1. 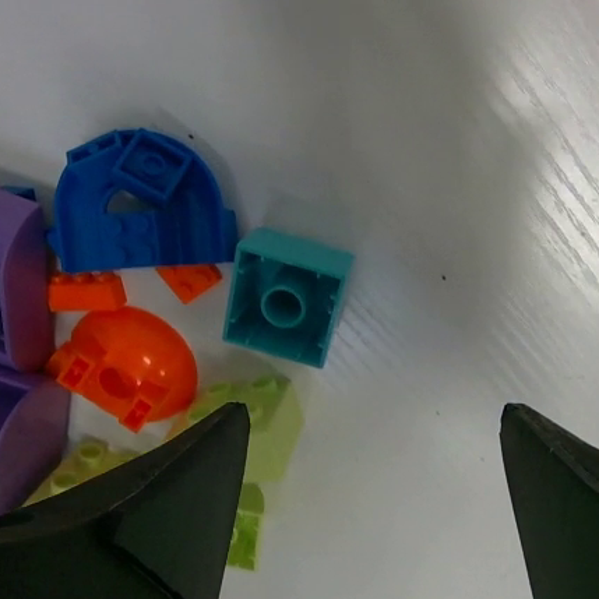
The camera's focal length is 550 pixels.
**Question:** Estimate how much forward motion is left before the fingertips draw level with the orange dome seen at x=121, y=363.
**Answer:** roughly 34 mm

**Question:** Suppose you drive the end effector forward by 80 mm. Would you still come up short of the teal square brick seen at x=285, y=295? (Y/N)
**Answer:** N

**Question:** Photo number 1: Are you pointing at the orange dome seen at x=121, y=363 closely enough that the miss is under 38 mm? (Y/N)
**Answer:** N

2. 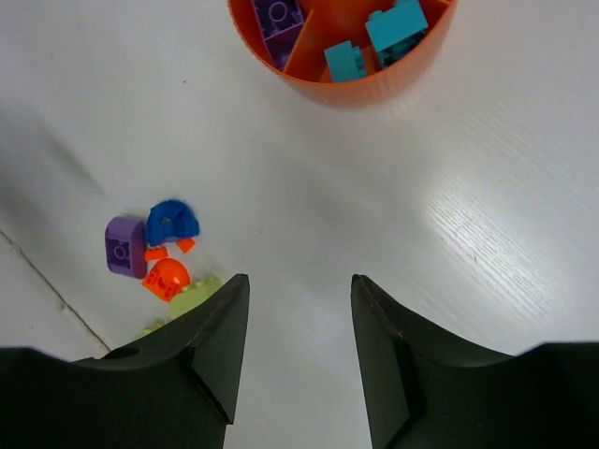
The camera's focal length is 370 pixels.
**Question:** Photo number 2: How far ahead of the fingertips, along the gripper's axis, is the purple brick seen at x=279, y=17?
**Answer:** roughly 200 mm

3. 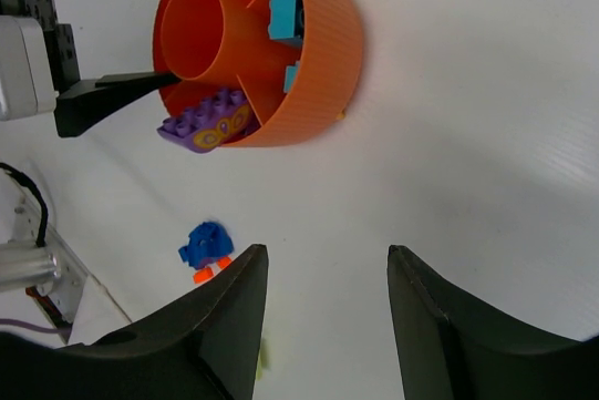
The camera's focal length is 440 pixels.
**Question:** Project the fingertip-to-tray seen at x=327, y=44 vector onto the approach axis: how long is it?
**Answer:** roughly 178 mm

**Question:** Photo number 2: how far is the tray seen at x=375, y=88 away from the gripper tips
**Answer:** roughly 161 mm

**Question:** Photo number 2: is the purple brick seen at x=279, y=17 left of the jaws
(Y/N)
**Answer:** Y

